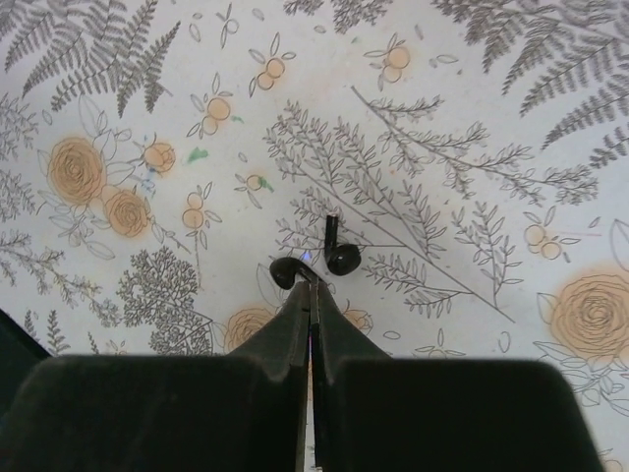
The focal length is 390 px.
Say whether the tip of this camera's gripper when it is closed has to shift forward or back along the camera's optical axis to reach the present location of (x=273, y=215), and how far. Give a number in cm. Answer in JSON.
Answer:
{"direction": "forward", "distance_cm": 5.7}

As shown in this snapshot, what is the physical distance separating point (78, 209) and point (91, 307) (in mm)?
61

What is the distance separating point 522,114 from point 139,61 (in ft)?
0.65

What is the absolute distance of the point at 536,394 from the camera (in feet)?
0.11

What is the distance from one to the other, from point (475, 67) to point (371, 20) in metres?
0.05

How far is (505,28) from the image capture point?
170mm

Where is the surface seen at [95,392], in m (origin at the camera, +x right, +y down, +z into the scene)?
(-0.019, 0.013, 0.033)

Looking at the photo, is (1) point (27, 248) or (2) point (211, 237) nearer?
(2) point (211, 237)

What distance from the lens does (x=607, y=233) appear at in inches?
6.84

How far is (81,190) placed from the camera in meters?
0.23

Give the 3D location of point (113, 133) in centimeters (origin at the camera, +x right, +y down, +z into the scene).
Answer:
(-11.5, -6.1, 21.9)

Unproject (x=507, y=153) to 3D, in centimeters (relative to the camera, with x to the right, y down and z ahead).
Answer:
(8.9, -4.0, 17.8)

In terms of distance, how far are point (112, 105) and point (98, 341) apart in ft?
0.47

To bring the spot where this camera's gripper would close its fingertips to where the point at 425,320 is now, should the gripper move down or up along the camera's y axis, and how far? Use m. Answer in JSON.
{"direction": "down", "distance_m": 0.022}

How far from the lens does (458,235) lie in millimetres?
188

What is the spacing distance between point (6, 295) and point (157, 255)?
120 mm

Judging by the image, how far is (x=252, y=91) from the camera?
0.20 meters

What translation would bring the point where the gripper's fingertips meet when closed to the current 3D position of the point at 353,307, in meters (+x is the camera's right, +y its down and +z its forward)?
(0.022, 0.016, 0.055)

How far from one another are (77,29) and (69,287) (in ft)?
0.50

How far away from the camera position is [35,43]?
0.22 meters

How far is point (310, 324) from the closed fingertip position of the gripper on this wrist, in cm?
4.8

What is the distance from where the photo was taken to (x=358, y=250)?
19.8 cm

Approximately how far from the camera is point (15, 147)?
0.23 meters

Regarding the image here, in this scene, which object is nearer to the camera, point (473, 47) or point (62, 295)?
point (473, 47)

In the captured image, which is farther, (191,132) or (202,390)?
(191,132)

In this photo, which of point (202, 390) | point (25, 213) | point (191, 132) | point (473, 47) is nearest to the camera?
point (202, 390)

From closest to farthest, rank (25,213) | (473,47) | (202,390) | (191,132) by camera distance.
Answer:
(202,390)
(473,47)
(191,132)
(25,213)
